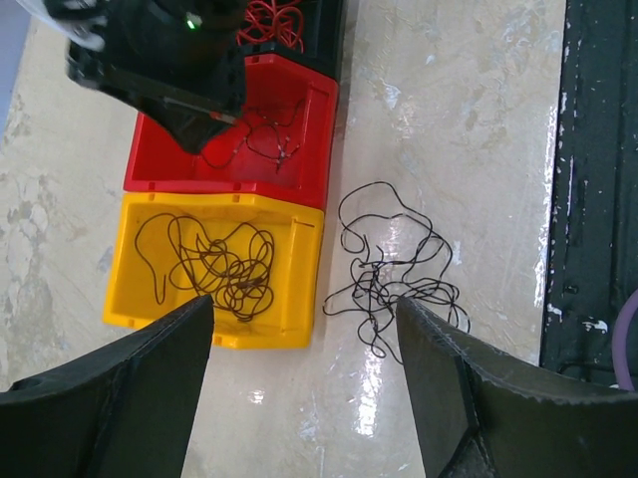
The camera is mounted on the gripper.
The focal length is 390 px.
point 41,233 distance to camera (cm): 49.7
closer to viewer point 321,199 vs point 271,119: point 321,199
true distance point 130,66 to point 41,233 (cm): 39.6
